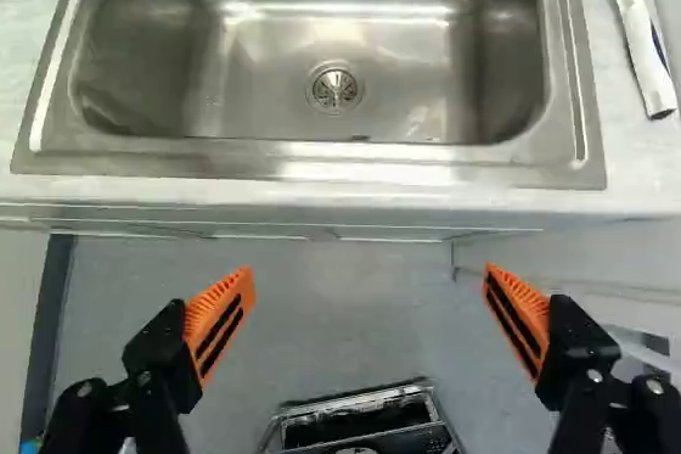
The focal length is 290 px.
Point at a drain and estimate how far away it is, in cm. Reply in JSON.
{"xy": [335, 93], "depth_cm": 53.7}
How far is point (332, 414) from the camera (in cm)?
102.8
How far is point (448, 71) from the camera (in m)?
0.535
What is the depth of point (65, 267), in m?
1.145
